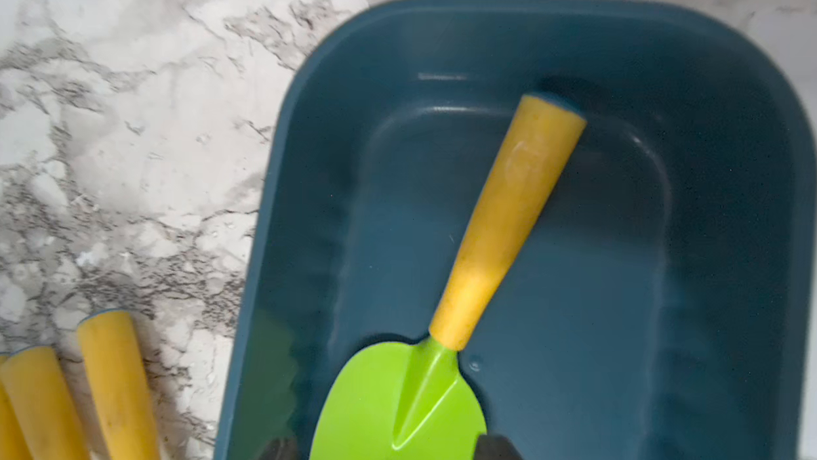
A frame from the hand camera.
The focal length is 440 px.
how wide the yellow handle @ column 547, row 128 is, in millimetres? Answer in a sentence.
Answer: The real-world width of the yellow handle @ column 547, row 128 is close to 22 mm.
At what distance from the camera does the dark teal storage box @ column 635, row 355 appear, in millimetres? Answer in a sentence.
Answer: The z-distance from the camera to the dark teal storage box @ column 635, row 355 is 178 mm.
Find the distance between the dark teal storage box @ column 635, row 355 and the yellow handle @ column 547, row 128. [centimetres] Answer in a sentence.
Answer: Measured in 3D, the distance from the dark teal storage box @ column 635, row 355 to the yellow handle @ column 547, row 128 is 9.4 cm.
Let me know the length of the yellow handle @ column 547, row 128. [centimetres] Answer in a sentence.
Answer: Measured along its longest side, the yellow handle @ column 547, row 128 is about 9.8 cm.
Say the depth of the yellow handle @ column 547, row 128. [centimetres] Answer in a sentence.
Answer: The yellow handle @ column 547, row 128 has a depth from the camera of 16.1 cm.
